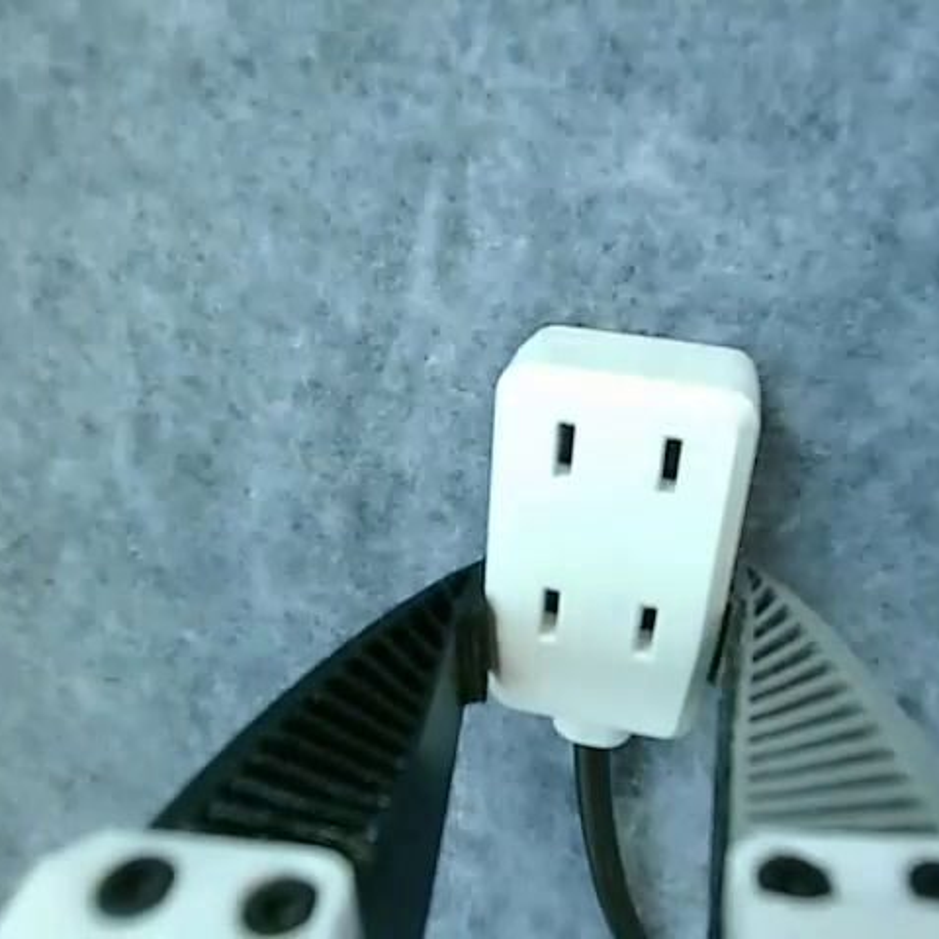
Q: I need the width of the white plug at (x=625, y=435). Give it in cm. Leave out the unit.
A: 3
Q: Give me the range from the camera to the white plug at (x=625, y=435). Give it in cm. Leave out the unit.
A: 9
